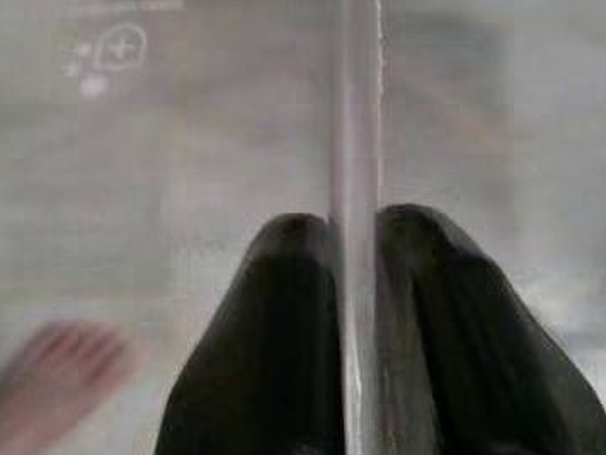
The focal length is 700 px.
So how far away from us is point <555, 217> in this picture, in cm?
65.6 centimetres

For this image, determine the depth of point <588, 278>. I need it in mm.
654 millimetres

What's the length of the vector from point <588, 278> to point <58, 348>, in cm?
48.2 centimetres

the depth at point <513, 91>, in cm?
65.6 centimetres

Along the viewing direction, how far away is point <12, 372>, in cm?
59.9 centimetres

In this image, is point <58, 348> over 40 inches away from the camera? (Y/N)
N

